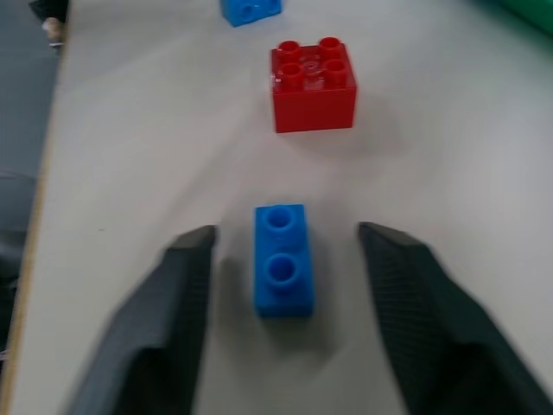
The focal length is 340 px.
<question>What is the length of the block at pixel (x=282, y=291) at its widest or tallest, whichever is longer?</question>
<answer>roughly 3.2 centimeters</answer>
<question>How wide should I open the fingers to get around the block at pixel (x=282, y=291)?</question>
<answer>roughly 1.5 centimeters</answer>
